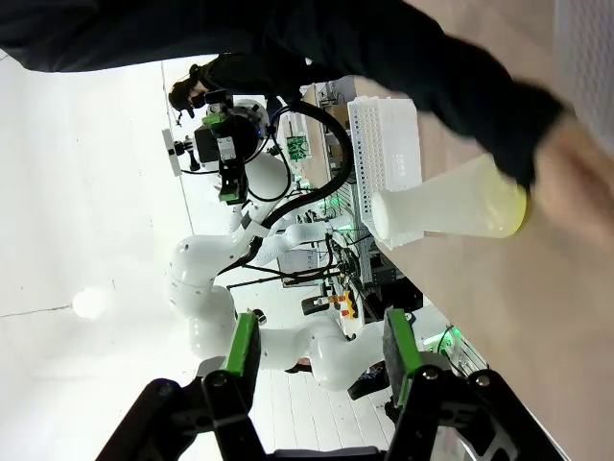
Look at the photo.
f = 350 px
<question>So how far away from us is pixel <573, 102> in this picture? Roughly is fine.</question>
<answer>That's 24 centimeters.</answer>
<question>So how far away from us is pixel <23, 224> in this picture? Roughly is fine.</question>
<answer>That's 355 centimeters.</answer>
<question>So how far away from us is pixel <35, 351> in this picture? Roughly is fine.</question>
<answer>That's 394 centimeters.</answer>
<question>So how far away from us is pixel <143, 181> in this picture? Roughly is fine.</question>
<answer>That's 384 centimeters.</answer>
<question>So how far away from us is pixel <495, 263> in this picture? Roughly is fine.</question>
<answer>That's 43 centimeters.</answer>
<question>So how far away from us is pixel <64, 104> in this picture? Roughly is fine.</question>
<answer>That's 326 centimeters.</answer>
